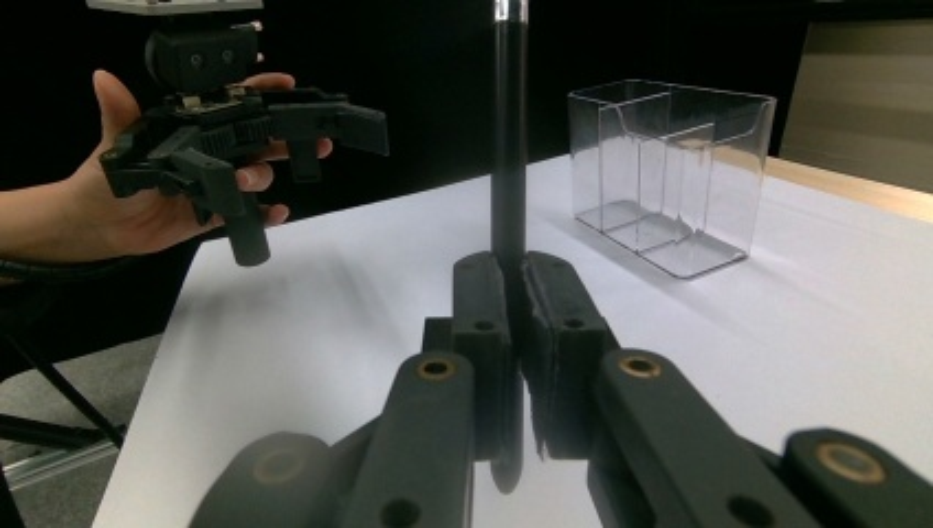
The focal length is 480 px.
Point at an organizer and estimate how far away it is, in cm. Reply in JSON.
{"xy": [670, 139], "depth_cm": 26.4}
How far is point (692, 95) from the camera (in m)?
0.310
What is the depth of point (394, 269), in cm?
36.5
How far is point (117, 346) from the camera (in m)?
1.727
